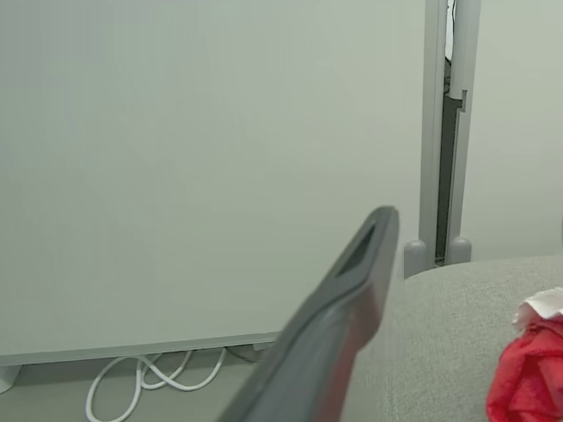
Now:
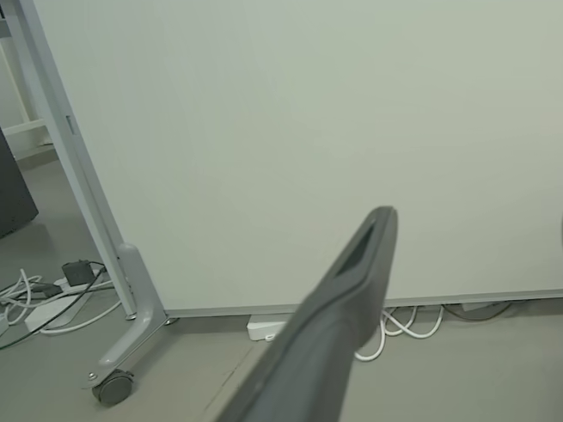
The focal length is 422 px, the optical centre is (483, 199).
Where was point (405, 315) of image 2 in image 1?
[174, 362]
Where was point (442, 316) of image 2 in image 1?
[222, 361]
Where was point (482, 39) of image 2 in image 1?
[263, 31]
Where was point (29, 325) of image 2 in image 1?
out of view
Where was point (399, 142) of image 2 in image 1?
[149, 147]
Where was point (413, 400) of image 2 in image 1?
out of view
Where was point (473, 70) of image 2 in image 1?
[251, 66]
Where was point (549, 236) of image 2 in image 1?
hidden
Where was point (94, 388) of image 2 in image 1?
out of view
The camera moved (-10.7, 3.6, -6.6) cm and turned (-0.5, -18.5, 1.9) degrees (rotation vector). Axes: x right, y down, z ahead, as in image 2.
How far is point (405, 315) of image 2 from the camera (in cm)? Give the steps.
Same point in image 1: (174, 362)
Lens distortion: too large to triangulate
Estimated depth: about 94.7 cm
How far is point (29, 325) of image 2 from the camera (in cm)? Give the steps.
Same point in image 1: out of view, so can't triangulate
Estimated depth: about 98.9 cm
